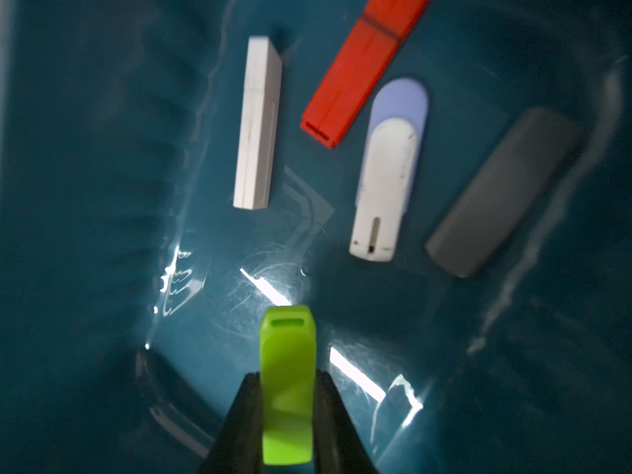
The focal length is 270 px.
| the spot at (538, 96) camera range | 9.2 centimeters. |
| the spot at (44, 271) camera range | 7.8 centimeters. |
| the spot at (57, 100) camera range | 6.4 centimeters. |
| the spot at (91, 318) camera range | 10.2 centimeters. |
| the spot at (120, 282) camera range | 11.0 centimeters. |
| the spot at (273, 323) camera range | 7.9 centimeters. |
